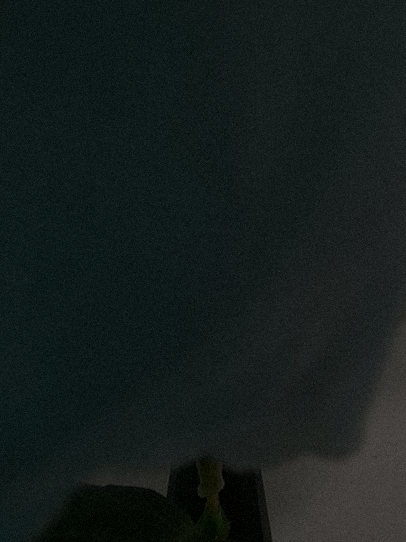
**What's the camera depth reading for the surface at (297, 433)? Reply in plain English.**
It's about 0.125 metres away.

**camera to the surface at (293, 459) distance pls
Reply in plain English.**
The camera is 0.123 metres from the surface at (293, 459).

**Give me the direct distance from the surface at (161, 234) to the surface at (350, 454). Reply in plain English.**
Around 0.091 metres.

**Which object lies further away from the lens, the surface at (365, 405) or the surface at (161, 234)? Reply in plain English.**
The surface at (365, 405) is further.

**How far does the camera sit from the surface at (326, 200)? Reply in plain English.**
It's about 0.119 metres away.

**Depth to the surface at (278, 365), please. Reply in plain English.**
Looks like 0.119 metres.

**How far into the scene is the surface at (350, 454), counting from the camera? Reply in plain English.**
Estimated at 0.119 metres.

